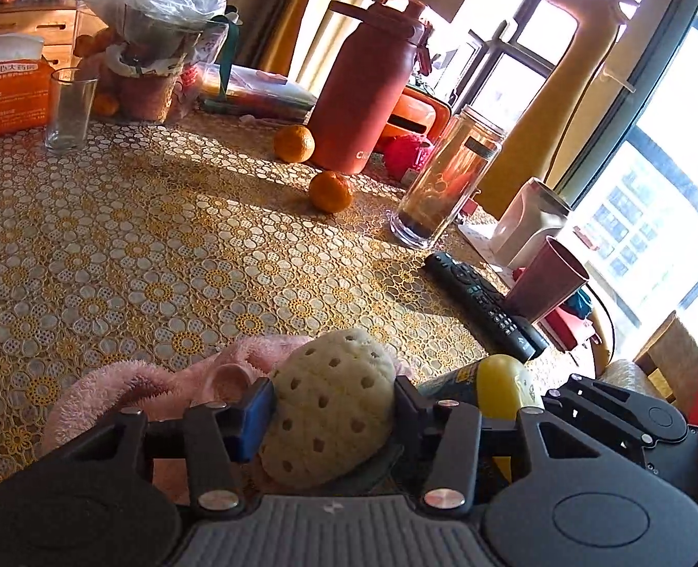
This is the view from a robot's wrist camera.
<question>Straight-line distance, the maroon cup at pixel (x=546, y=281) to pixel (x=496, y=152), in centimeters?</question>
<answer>roughly 16.2 centimeters</answer>
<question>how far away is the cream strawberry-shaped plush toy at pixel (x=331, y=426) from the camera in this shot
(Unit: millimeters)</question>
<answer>roughly 111 millimeters</answer>
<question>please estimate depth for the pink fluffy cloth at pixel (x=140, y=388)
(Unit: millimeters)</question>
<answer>roughly 157 millimeters</answer>
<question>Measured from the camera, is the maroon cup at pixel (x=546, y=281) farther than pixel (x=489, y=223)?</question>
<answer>no</answer>
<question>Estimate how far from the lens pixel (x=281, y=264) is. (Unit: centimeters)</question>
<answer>roughly 32.6 centimeters</answer>
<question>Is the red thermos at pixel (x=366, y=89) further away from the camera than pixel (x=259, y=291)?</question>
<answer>yes</answer>
